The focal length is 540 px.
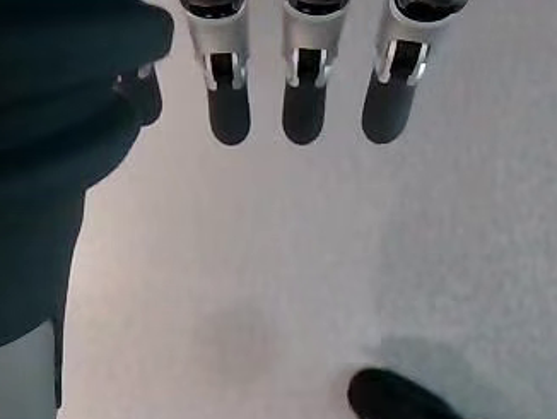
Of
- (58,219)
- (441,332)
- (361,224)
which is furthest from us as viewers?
(361,224)

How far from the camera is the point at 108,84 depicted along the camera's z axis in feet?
0.218

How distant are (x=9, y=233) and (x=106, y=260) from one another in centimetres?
71.7

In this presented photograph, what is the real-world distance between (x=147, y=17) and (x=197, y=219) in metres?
0.669

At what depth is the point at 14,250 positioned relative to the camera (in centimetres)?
6.4

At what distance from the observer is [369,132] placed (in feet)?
0.639

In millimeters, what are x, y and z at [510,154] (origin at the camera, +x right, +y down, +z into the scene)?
(273, -63, 665)

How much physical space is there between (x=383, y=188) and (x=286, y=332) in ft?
0.713

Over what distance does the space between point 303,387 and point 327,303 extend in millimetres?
105

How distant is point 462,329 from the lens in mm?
617

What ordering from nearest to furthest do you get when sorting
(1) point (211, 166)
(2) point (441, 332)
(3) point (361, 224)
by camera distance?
(2) point (441, 332), (3) point (361, 224), (1) point (211, 166)

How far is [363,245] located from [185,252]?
23.5cm

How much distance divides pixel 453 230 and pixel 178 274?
13.81 inches

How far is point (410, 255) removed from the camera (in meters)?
0.655

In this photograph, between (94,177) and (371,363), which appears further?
(371,363)

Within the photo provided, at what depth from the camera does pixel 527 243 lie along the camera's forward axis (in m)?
0.630

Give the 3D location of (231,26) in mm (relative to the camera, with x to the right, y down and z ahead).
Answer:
(-13, -50, 153)

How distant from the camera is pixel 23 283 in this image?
0.067 m

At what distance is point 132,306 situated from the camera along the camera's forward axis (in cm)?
70.7

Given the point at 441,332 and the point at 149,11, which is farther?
the point at 441,332

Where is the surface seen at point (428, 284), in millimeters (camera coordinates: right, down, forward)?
(175, 90, 640)

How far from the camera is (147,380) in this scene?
0.669 metres

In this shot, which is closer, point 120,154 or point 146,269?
point 120,154
